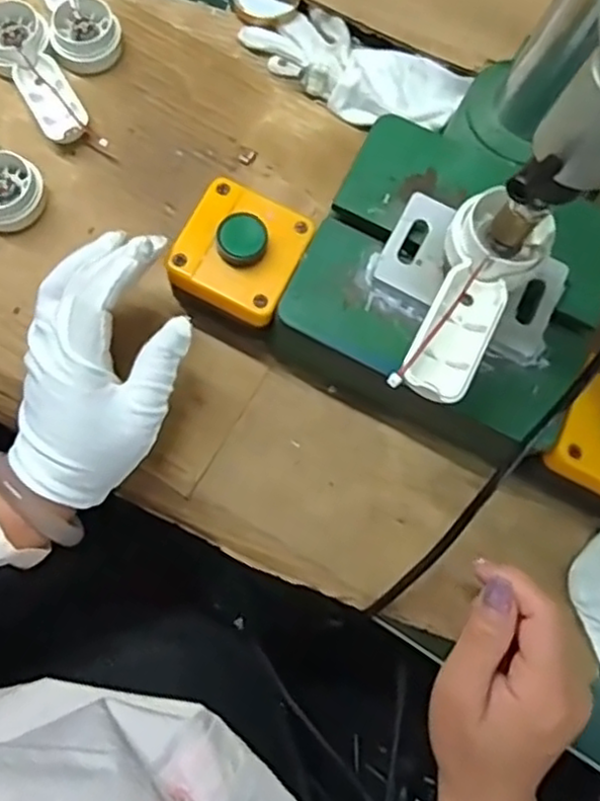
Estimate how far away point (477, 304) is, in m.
0.323
